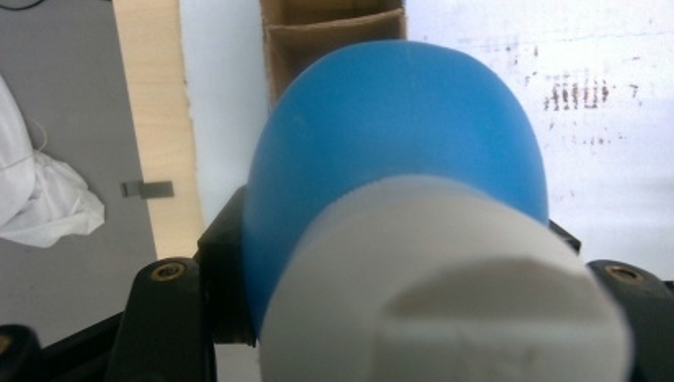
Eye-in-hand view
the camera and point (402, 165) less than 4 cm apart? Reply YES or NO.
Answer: NO
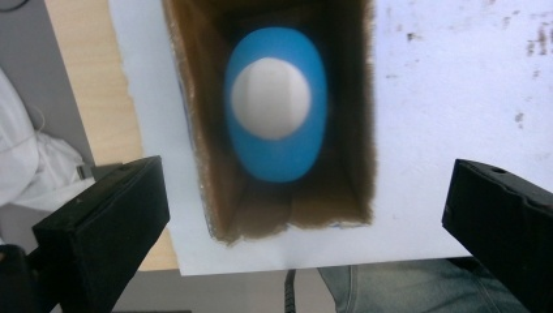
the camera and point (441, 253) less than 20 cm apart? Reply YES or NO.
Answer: NO
